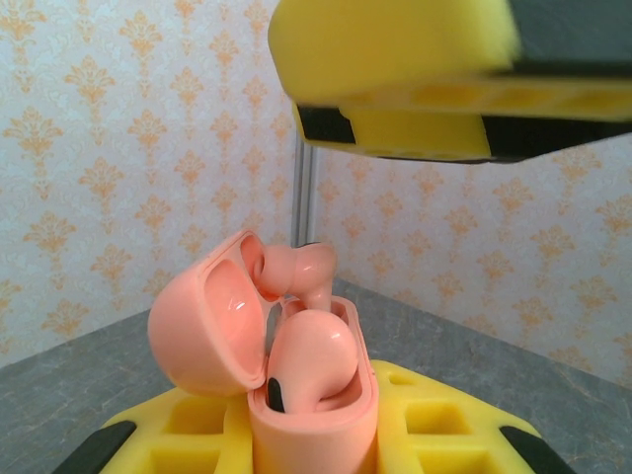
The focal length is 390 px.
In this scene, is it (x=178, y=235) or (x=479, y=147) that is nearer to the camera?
(x=479, y=147)

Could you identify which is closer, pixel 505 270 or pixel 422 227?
pixel 505 270

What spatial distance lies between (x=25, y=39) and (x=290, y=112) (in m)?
0.456

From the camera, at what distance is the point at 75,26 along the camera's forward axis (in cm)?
45.6

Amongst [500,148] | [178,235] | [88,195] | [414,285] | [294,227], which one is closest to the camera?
[500,148]

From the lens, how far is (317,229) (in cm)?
87.5

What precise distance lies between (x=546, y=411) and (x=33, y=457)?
0.566 meters

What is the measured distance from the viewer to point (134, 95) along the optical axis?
0.531m

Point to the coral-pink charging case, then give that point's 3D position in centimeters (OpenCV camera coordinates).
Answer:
[314, 416], at (0.1, 2.9, 6.3)

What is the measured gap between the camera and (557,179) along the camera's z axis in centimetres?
57.4

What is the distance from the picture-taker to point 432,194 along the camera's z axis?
27.43 inches

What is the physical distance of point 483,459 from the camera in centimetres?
6.2

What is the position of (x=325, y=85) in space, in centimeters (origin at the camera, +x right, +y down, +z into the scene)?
(0.2, -2.5, 6.2)

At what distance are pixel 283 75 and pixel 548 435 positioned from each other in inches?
20.64

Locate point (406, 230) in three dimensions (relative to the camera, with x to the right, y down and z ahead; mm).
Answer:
(182, -14, 743)

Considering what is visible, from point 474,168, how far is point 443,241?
140 millimetres

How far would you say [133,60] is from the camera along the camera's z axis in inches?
20.42

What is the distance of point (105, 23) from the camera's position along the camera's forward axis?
47.9 cm
